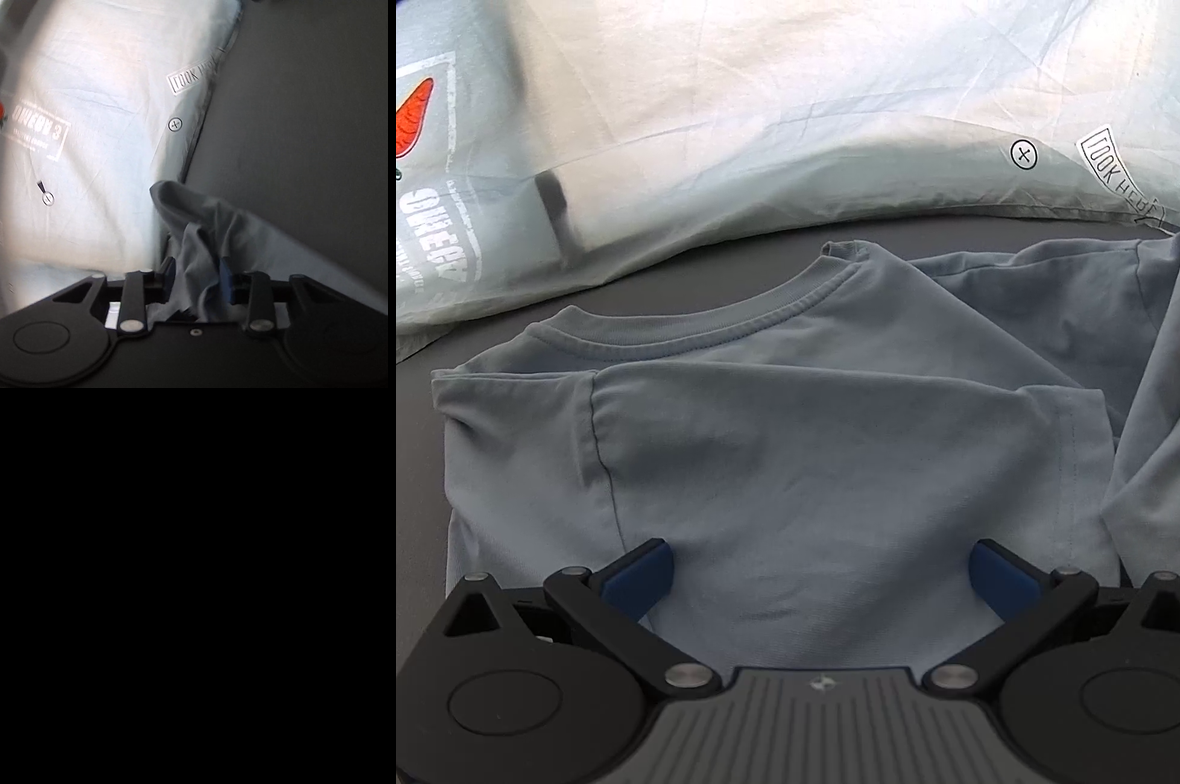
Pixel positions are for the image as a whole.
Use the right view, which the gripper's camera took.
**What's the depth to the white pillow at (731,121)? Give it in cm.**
Approximately 24.2 centimeters

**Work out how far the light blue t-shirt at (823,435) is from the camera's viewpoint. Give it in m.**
Approximately 0.171 meters

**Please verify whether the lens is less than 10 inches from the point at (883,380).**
Yes

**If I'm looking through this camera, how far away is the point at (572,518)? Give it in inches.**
Approximately 6.3 inches

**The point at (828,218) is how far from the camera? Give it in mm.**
Approximately 301 millimeters

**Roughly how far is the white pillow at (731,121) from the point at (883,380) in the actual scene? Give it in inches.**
Approximately 7.5 inches

